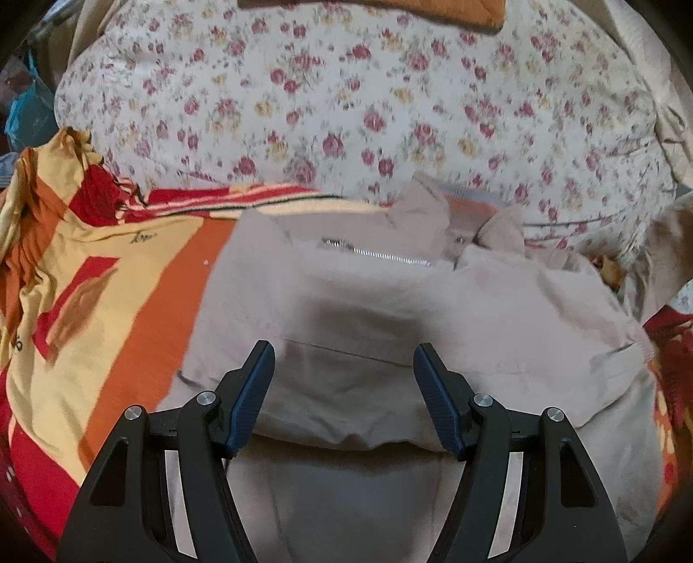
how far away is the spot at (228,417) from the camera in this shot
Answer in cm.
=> 6.9 cm
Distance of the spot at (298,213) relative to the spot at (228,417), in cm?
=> 24.9 cm
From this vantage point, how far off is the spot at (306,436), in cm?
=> 11.5 cm
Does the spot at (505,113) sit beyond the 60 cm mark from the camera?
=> No
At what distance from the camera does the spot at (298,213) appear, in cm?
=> 28.7 cm
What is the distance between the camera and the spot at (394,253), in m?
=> 0.238 m
